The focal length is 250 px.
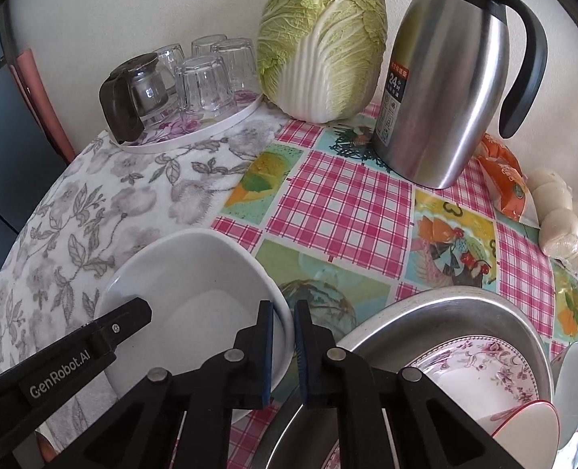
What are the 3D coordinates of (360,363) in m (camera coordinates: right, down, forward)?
(0.024, 0.042, 0.070)

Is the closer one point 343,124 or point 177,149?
point 177,149

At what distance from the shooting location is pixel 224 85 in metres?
0.269

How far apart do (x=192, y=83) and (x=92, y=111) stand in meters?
0.774

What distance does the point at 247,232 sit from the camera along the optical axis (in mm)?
212

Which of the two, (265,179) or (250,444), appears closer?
(250,444)

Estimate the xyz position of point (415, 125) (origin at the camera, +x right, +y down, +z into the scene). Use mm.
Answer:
(127, -111, 207)

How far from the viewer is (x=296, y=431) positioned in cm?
8.7

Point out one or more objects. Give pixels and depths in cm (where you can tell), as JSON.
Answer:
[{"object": "metal basin", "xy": [434, 314], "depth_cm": 11.7}, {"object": "glass pot", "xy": [149, 91]}, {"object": "napa cabbage", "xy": [321, 45], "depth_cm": 18.4}, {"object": "steel thermos jug", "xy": [446, 85], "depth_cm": 15.8}, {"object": "small white bowl", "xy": [570, 378]}, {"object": "orange packet", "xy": [506, 177]}]

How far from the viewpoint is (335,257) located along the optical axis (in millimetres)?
200

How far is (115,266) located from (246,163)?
0.174 m

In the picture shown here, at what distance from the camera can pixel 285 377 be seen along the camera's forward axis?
0.150m

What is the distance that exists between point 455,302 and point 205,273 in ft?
0.536

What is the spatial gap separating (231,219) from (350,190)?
11.9 centimetres

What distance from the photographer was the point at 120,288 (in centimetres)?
12.6

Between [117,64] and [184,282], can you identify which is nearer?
[184,282]

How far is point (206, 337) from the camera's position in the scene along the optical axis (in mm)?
161

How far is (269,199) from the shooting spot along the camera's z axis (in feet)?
0.754
